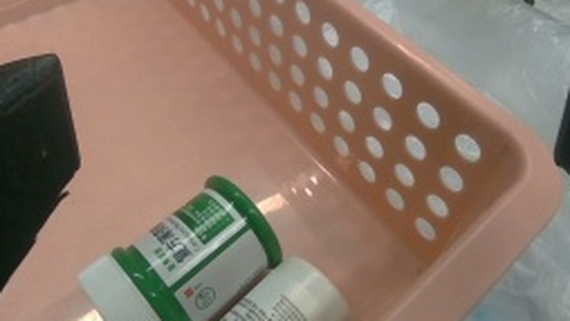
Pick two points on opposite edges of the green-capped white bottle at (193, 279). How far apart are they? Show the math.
Physical size ≈ 3.4 cm
Edge pixels: (153, 229), (220, 313)
Size in pixels = sqrt((220 - 153)^2 + (313 - 229)^2) = 107 px
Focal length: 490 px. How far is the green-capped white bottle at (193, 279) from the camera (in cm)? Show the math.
Distance from the camera = focal length * physical size / size in pixels = 490 * 3.4 / 107 = 15.6 cm
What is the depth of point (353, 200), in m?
0.200
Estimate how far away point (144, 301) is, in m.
0.139
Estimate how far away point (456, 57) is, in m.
0.260
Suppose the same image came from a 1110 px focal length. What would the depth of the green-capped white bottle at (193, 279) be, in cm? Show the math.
Distance from the camera = focal length * physical size / size in pixels = 1110 * 3.4 / 107 = 35.3 cm
